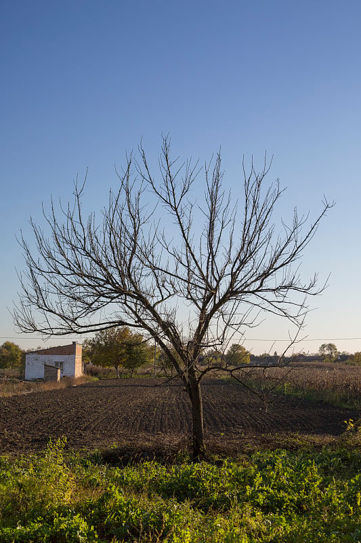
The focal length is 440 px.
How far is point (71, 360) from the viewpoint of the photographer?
51750 millimetres

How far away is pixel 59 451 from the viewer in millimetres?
7930

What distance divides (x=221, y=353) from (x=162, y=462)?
2757 millimetres

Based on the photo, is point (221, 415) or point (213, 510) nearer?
point (213, 510)

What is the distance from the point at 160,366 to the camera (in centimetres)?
812

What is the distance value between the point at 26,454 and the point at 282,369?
32.7 m

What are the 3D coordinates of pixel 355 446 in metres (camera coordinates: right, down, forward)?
(4.02, 4.02, 10.15)

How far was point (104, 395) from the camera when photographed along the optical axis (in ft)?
95.0

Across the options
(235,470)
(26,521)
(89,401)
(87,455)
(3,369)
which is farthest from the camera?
(3,369)

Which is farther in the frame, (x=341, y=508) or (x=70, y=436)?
(x=70, y=436)

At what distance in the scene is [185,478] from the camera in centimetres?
661

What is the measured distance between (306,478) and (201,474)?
1.59 metres

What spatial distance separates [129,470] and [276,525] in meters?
2.88

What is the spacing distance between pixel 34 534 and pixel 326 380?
23.6 m

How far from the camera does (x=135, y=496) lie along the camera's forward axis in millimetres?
5668

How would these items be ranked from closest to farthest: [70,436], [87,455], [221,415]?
[87,455] → [70,436] → [221,415]

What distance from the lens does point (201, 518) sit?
5.20 metres

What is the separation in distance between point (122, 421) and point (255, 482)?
35.0 ft

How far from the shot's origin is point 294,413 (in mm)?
18156

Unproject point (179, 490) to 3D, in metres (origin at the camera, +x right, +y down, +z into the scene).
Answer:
(-0.01, 3.17, 6.39)

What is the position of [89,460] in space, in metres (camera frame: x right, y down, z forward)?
(-1.82, 3.78, 8.83)

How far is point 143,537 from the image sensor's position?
14.5 ft

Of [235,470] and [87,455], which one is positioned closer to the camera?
[235,470]
